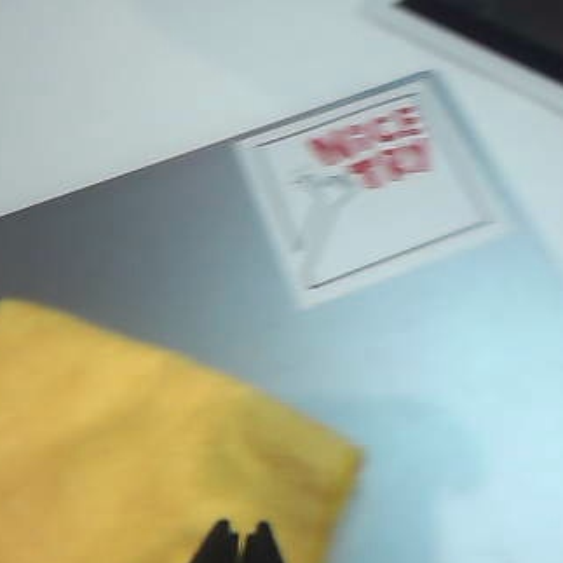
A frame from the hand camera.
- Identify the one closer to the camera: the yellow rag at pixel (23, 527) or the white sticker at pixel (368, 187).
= yellow rag
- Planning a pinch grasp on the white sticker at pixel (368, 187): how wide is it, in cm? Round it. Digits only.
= 9
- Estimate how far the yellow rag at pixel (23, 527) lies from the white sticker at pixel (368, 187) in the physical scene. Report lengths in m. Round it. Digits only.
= 0.18
